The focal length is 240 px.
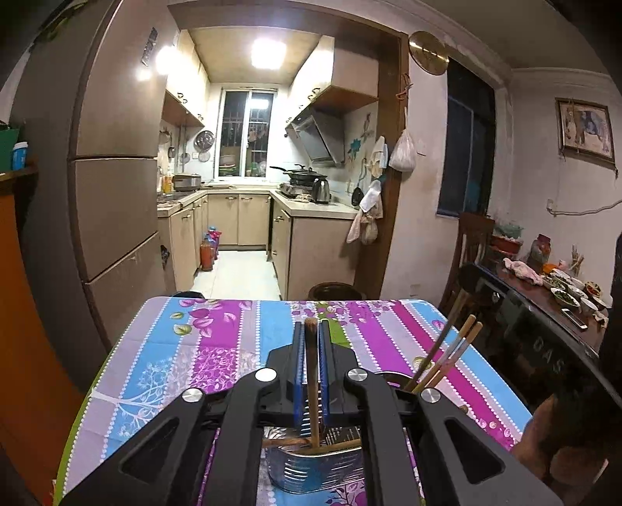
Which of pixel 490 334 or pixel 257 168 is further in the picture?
pixel 257 168

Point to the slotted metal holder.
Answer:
(311, 473)

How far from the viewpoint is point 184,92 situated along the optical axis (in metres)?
1.512

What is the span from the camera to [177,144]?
2.466m

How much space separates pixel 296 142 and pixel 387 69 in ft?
6.634

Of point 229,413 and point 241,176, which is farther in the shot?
point 241,176

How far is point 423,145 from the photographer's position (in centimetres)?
125.1

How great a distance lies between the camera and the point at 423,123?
1194 millimetres

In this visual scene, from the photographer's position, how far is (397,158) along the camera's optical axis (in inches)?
47.25

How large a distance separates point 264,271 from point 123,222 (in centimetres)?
186.6

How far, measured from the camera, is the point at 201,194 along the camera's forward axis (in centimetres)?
231.9

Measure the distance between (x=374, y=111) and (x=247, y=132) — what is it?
2.145 meters

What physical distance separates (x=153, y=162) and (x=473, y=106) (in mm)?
2293

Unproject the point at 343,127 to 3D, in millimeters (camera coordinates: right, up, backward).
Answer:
(313, 1282, -1955)

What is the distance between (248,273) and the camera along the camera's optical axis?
241.5cm

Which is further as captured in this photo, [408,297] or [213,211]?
[213,211]

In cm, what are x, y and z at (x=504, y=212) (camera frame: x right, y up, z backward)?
(178.1, 48.2, -162.2)

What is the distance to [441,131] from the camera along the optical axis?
1249mm
